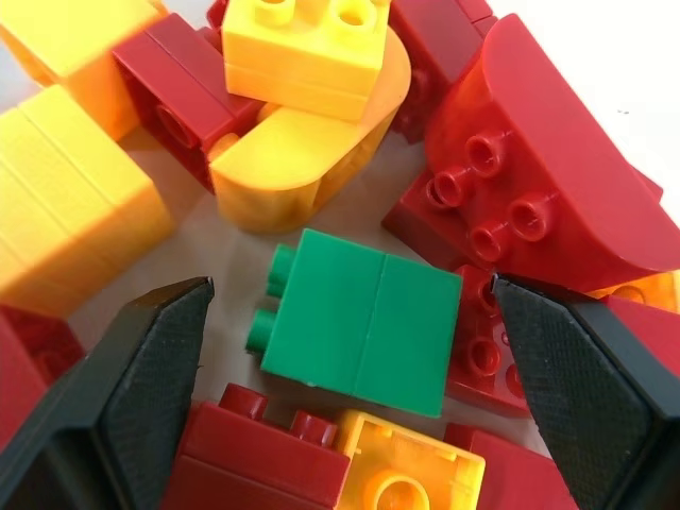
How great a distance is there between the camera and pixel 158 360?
69mm

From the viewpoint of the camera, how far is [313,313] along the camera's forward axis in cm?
8.8

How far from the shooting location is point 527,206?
86mm

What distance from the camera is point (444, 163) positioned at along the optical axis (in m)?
0.104

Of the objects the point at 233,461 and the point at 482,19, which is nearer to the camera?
the point at 233,461

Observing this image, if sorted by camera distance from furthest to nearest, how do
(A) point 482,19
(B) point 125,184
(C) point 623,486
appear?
(A) point 482,19
(B) point 125,184
(C) point 623,486

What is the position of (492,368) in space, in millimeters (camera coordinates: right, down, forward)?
(37, 26, 97)

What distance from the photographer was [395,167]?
0.127m

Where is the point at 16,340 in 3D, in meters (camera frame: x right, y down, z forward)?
(-0.056, 0.015, 0.073)

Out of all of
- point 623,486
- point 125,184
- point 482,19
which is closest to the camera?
point 623,486

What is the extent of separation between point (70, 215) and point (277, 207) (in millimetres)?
42

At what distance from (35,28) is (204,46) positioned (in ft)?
0.113

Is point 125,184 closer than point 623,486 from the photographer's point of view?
No

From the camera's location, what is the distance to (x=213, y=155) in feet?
0.302

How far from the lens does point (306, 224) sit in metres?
0.115

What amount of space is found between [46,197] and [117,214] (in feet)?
0.042

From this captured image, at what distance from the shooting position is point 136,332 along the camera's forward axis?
2.63 inches

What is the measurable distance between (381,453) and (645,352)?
0.054 meters

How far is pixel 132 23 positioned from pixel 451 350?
10.5 centimetres

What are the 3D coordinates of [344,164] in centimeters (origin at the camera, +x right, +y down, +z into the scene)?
(0.2, -2.2, 10.2)

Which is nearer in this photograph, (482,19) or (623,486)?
(623,486)

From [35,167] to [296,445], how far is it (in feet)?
0.243

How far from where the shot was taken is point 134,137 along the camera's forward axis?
0.113 metres
